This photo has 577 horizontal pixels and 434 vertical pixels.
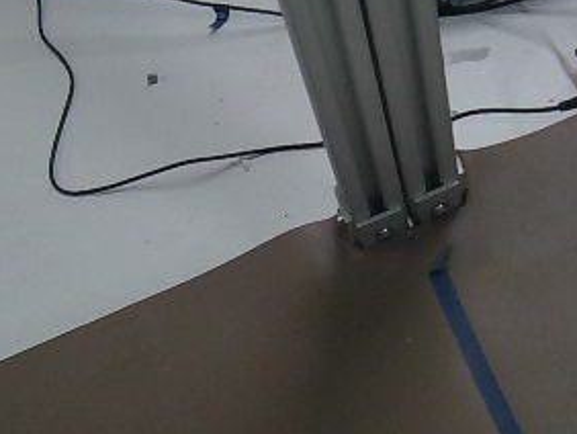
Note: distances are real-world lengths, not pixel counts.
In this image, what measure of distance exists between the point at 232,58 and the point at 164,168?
4.46 inches

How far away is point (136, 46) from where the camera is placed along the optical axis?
822 mm

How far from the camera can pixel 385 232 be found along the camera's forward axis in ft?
1.702

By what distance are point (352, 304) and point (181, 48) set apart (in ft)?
1.212

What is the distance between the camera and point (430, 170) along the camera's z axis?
499 millimetres

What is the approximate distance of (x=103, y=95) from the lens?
80.0 centimetres

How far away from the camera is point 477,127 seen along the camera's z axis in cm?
68.5

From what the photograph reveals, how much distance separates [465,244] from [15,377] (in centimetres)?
26.5

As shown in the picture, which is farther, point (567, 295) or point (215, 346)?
point (215, 346)

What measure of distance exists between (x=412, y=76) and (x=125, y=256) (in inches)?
12.83

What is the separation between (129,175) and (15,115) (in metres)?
0.134

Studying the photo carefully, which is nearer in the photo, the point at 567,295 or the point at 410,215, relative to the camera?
the point at 567,295

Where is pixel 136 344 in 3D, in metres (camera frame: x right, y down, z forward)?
(-0.086, 0.072, 0.534)

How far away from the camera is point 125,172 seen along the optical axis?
2.453 ft

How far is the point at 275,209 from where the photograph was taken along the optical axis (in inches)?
27.24

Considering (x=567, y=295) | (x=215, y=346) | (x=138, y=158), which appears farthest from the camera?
(x=138, y=158)

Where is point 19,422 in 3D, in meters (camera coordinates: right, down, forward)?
(-0.149, 0.114, 0.525)

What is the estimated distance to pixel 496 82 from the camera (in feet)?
2.306

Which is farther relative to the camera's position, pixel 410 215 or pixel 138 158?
pixel 138 158

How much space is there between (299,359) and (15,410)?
16.4 cm

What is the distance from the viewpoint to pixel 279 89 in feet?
2.479

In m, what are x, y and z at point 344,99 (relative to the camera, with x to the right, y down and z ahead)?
(0.026, -0.053, 0.441)

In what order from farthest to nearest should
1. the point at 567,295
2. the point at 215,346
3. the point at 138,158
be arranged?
the point at 138,158
the point at 215,346
the point at 567,295
